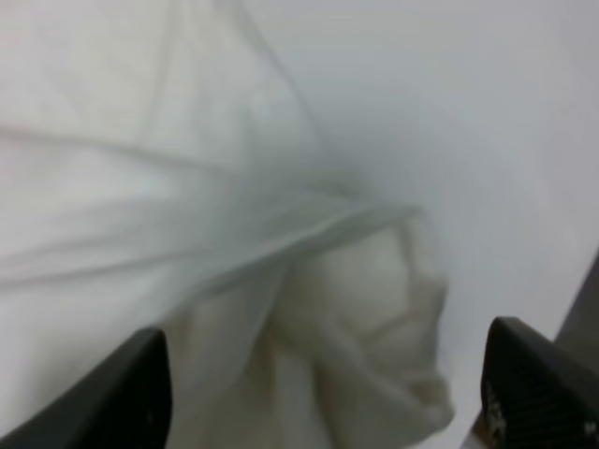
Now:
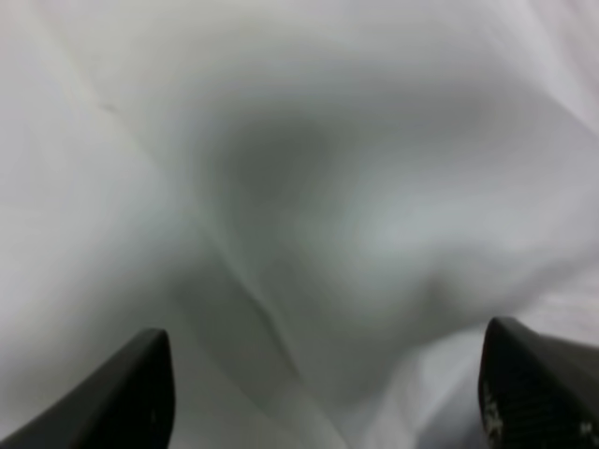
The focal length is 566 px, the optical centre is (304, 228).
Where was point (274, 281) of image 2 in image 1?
out of view
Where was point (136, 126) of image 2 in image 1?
out of view
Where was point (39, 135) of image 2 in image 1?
out of view
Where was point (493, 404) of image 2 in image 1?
on the gripper
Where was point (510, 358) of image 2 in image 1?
on the gripper
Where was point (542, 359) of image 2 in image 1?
on the gripper
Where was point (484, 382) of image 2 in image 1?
on the gripper
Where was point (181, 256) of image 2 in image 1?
out of view
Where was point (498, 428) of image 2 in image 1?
on the gripper
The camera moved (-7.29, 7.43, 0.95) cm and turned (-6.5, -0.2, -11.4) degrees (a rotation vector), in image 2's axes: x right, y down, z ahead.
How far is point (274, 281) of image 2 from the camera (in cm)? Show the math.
In image 1: out of view, so can't triangulate
Depth: about 20.6 cm
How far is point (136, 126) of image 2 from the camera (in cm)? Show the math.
In image 1: out of view, so can't triangulate
Depth: about 17.2 cm
